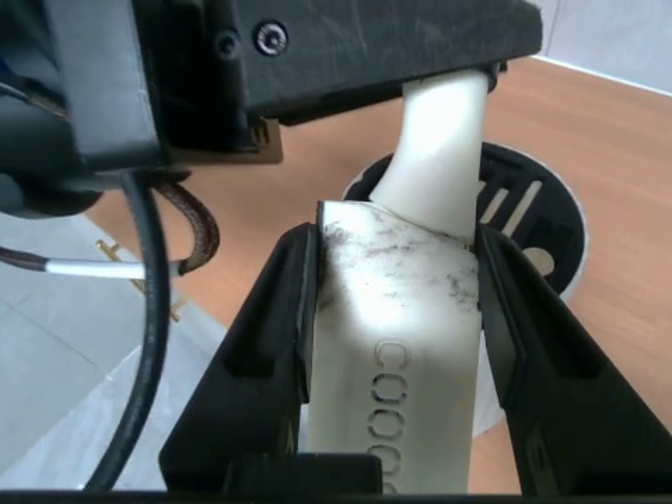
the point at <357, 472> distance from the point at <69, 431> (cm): 165.9
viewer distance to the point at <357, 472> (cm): 6.0
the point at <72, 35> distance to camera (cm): 9.2
